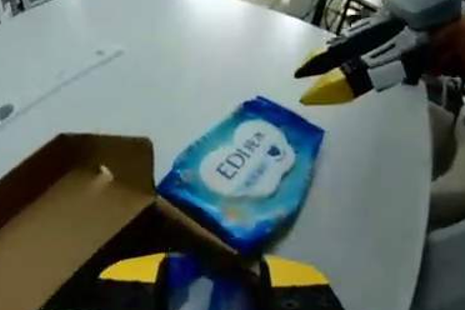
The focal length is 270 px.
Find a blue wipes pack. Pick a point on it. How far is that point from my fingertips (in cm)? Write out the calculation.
Where the fingertips would meet: at (210, 238), depth ≈ 12.4 cm
Blue wipes pack: at (241, 169), depth ≈ 25.3 cm
Ahead = object depth - fingertip depth = 25.3 - 12.4 = 12.9 cm
Right of the fingertips ≈ 2.8 cm
Down from the fingertips ≈ -1.8 cm
Straight-line distance = √(ahead² + right² + down²) = √(12.9² + 2.8² + (-1.8)²) = 13.3 cm
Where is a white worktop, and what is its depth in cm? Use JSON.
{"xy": [176, 70], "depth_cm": 42.7}
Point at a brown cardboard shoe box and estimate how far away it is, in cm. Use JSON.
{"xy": [14, 246], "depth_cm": 16.3}
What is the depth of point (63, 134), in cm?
24.7
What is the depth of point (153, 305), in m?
0.067
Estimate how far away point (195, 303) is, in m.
0.147
